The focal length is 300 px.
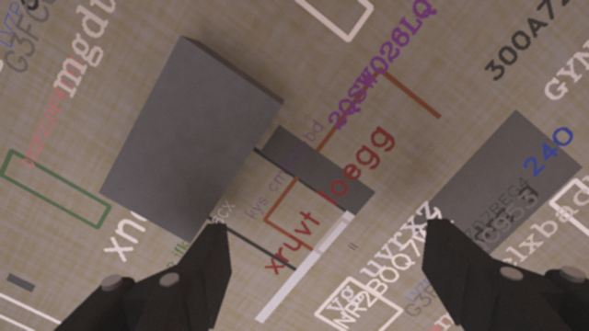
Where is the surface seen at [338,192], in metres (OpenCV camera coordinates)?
(0.021, 0.013, 0.141)

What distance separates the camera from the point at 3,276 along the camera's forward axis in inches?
6.11

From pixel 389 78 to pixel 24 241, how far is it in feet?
0.631

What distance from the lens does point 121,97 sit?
0.127 metres

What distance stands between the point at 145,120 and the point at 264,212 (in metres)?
0.066

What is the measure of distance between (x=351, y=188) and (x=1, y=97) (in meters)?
0.158

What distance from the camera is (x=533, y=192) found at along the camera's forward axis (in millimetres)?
141

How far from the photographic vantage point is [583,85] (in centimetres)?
12.6

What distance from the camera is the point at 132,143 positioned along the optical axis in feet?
0.367

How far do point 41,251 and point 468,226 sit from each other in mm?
215

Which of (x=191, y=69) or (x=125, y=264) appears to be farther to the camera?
(x=125, y=264)

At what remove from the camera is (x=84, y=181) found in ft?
0.456

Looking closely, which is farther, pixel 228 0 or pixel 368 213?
pixel 368 213

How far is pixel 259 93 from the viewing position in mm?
106

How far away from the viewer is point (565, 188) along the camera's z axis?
14.1 cm

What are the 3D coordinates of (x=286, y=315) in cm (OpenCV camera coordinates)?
(-0.4, 8.3, 16.4)

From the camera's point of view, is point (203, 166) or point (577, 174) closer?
point (203, 166)
